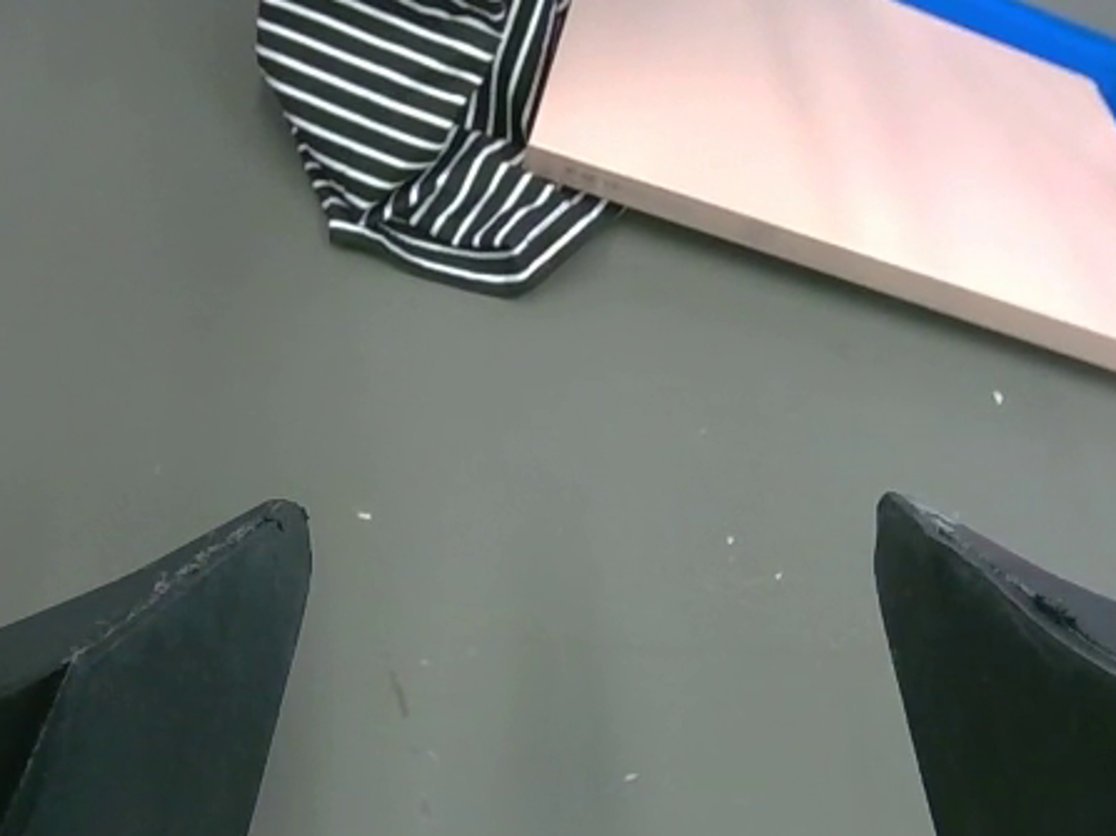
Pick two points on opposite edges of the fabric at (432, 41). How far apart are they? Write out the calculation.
Real span ≈ 11.9 cm
Endpoints: (258, 38), (550, 44)
Span in pixels = √((550 − 258)² + (44 − 38)²) = 292 px
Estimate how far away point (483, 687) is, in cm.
30.4
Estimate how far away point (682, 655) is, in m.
0.326
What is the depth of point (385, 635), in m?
0.305
